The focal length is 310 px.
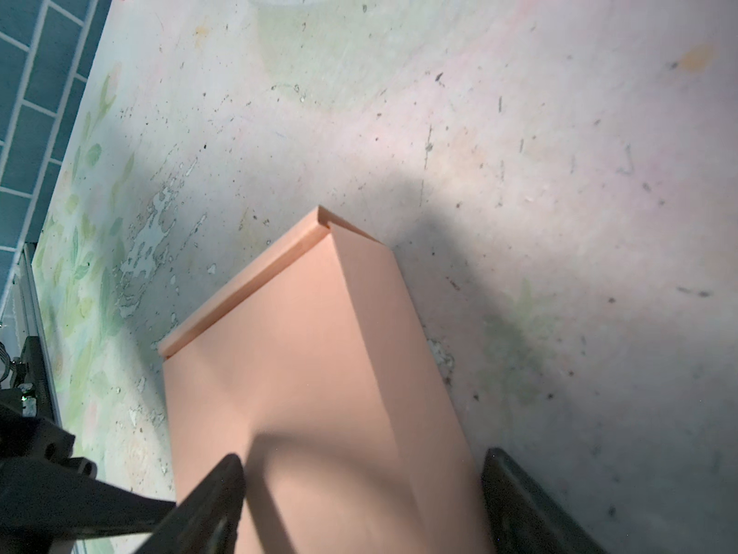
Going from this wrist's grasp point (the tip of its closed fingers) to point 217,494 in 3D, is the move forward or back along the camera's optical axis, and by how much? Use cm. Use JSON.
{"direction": "back", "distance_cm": 1.8}

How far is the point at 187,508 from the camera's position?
0.069 m

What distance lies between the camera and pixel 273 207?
17.1cm

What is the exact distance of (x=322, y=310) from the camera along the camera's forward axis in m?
0.091

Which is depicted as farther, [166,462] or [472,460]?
[166,462]

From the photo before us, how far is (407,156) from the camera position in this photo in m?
0.130

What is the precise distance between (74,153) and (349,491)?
54.3cm

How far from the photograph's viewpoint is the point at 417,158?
0.418 ft

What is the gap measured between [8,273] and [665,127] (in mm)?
795

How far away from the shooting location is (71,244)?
0.363 m

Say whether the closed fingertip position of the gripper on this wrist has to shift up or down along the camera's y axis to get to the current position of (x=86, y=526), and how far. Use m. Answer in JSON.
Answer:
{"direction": "down", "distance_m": 0.030}

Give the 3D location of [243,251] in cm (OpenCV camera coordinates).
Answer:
(-7.3, -1.3, 17.9)

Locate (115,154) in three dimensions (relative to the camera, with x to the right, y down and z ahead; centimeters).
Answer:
(-26.4, -11.8, 32.0)

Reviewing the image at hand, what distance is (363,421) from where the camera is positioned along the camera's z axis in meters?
0.078

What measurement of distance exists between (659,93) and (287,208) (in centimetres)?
14.4

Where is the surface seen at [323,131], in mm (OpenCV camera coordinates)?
(-23, -68, 159)

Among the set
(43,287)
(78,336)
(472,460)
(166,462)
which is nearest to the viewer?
(472,460)

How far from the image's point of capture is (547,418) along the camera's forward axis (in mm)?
92

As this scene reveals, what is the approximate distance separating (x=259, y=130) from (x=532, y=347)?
17.8 centimetres

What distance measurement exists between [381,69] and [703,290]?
5.31 inches

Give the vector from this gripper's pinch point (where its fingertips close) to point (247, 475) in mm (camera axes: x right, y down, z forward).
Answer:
(-34, 5, 3)

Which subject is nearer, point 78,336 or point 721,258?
point 721,258

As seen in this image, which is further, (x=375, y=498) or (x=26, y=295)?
(x=26, y=295)

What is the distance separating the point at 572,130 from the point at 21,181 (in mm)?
697

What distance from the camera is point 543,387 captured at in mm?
93

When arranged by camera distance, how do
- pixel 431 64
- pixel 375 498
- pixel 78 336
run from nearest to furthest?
pixel 375 498 < pixel 431 64 < pixel 78 336

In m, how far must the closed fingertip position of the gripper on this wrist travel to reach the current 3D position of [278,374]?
0.035
